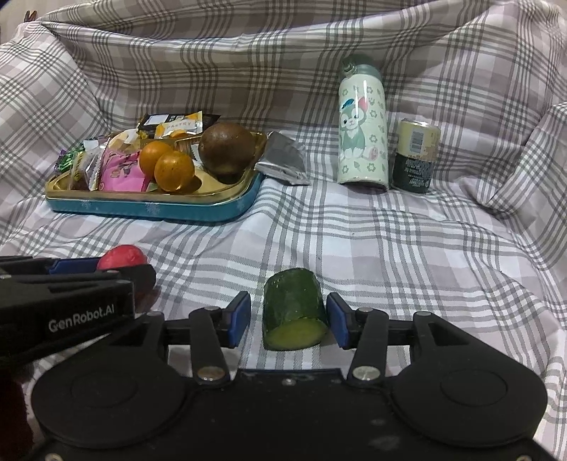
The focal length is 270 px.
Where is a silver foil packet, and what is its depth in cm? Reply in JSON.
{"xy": [283, 163], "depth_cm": 29.6}
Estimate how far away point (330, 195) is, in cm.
28.9
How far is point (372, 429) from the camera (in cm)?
3.9
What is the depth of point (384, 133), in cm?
29.7
